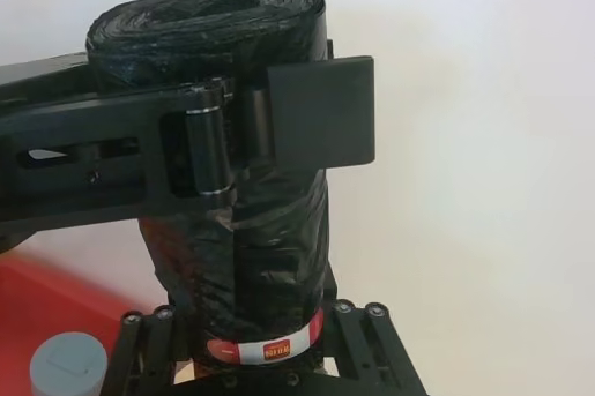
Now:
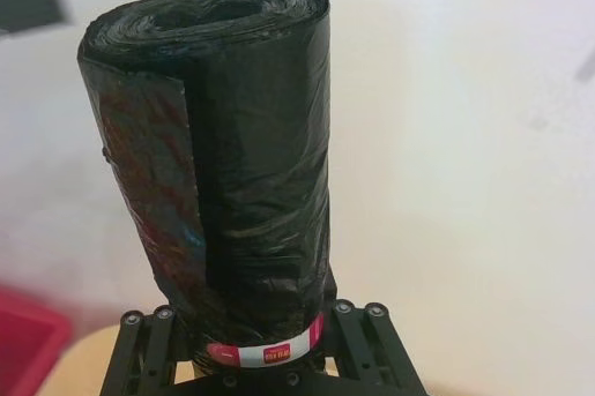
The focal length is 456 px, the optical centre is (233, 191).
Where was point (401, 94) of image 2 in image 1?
[566, 179]
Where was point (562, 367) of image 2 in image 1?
out of view
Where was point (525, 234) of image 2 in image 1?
out of view
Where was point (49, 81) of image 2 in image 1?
hidden
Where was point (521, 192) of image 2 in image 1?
out of view
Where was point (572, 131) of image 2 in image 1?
out of view
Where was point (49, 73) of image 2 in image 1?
hidden
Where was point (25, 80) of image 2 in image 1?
hidden
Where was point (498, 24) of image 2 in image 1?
out of view
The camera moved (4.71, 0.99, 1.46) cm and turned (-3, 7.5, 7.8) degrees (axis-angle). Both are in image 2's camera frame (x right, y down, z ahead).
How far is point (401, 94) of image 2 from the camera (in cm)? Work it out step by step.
Match in image 1: (566, 179)
Lens distortion: small
Without the rotation = (566, 179) rotated by (3, -7.5, -7.8) degrees = (478, 119)
Parallax in x = 478 - 401 = 77 px
Pixels from centre = 478 - 233 = 245 px
Depth = (focal length * move right - pixels from centre * move ahead) / parallax = (456 * 4.71 - 245 * 1.46) / 77 = (2147.76 - 357.7) / 77 = 1790.06 / 77 = 23.2 cm
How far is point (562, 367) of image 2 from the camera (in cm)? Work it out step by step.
Match in image 1: out of view, so can't triangulate
Depth ~ 29.3 cm
